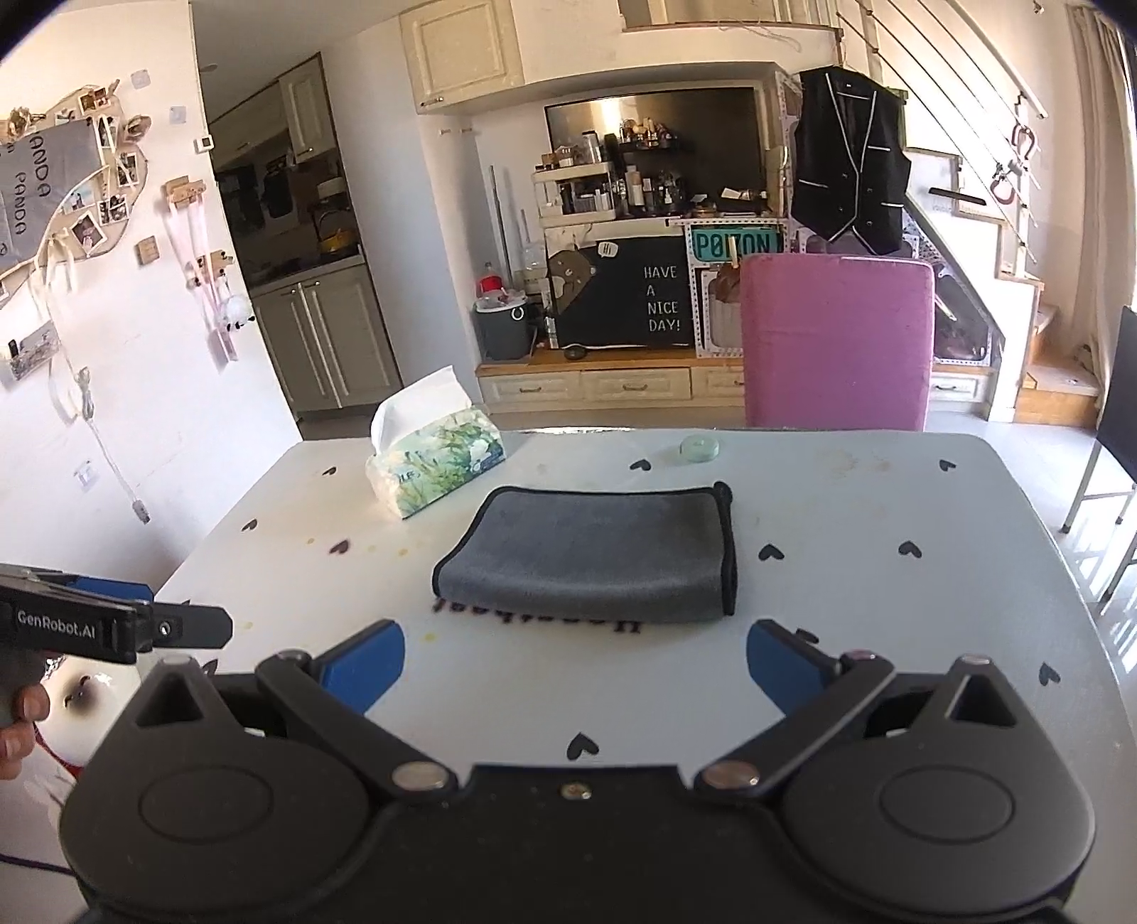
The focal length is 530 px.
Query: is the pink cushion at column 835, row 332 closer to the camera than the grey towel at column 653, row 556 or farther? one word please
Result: Farther.
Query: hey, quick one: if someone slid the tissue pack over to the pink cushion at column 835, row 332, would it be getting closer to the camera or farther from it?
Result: Farther.
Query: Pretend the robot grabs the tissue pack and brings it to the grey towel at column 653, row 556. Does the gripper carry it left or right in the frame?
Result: Right.
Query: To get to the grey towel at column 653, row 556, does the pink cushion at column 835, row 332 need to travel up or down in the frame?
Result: Down.
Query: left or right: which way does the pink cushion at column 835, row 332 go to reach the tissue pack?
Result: Left.
